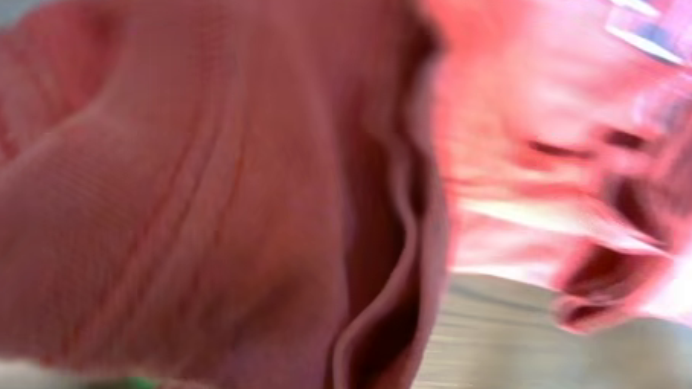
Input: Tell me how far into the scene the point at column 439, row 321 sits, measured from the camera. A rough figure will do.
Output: 0.31m
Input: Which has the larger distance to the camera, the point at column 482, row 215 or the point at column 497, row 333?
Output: The point at column 497, row 333
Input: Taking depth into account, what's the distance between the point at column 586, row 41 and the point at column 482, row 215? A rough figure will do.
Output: 0.09m
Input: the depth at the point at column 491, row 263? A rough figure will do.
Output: 0.28m
